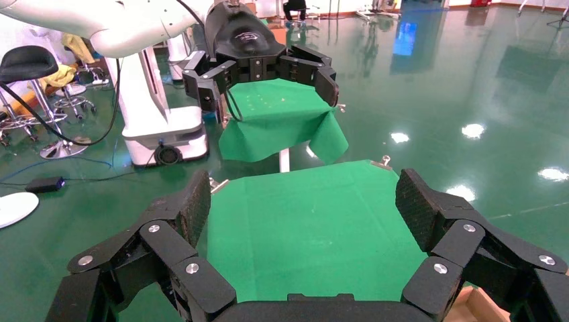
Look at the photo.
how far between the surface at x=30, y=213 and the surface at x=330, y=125 155.6 cm
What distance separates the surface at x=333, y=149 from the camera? 138.8 cm
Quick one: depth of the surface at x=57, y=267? 120.9 cm
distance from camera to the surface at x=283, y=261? 60.7 cm
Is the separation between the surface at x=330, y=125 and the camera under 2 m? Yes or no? yes
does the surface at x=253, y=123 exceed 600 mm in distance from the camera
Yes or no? yes
